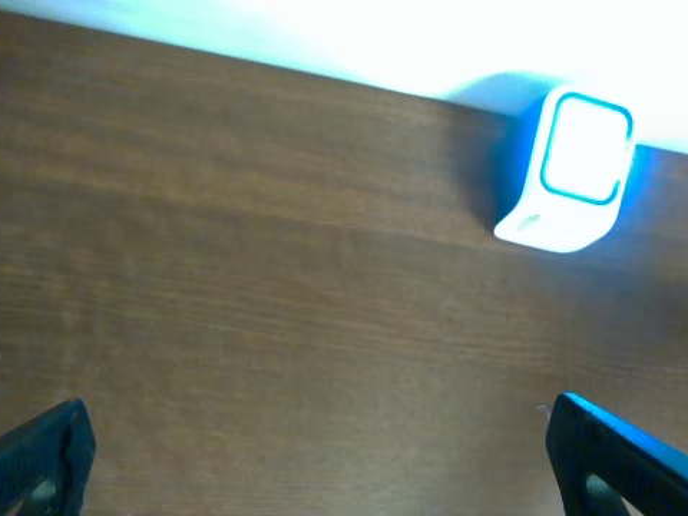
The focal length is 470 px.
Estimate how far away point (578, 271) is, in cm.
44.2
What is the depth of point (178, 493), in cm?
33.1
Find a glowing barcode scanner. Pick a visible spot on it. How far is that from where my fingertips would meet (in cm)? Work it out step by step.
Where the fingertips would meet: at (320, 424), depth ~ 9.5 cm
Glowing barcode scanner: at (578, 145), depth ~ 38.4 cm
Ahead = object depth - fingertip depth = 38.4 - 9.5 = 28.9 cm
Right of the fingertips ~ 21.1 cm
Down from the fingertips ~ -12.9 cm
Distance = sqrt(ahead**2 + right**2 + down**2) = sqrt(28.9**2 + 21.1**2 + (-12.9)**2) = 38.0 cm
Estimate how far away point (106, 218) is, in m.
0.37
